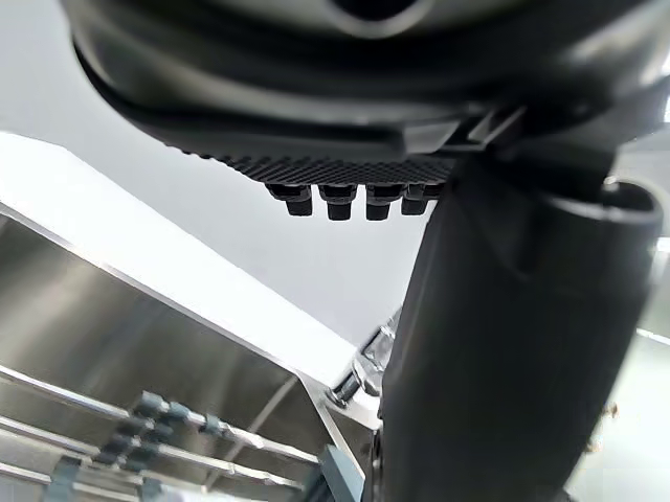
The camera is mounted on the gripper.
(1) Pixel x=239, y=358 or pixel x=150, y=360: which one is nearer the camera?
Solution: I'd say pixel x=150, y=360.
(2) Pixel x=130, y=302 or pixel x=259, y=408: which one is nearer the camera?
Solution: I'd say pixel x=130, y=302.
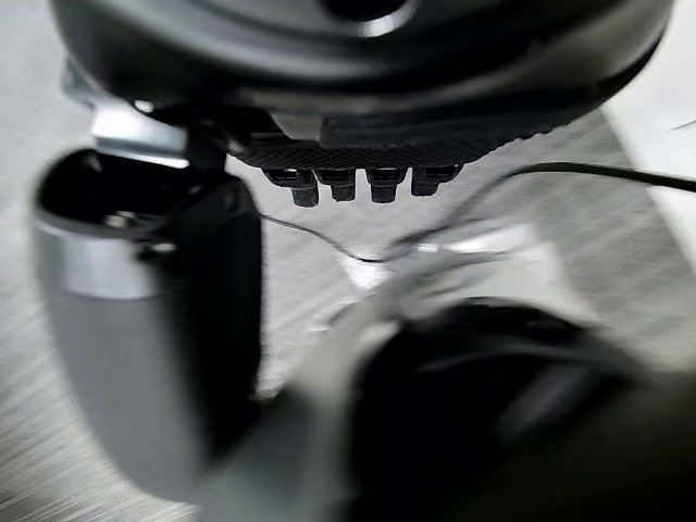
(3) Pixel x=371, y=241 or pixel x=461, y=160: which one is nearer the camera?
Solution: I'd say pixel x=461, y=160.
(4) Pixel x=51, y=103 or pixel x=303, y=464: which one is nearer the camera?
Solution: I'd say pixel x=303, y=464.
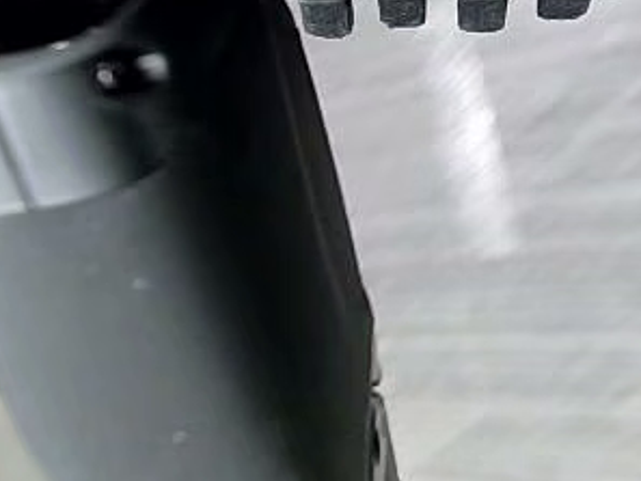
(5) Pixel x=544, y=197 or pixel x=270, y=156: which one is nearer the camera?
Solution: I'd say pixel x=270, y=156.
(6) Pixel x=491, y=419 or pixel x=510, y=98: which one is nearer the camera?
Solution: I'd say pixel x=510, y=98.
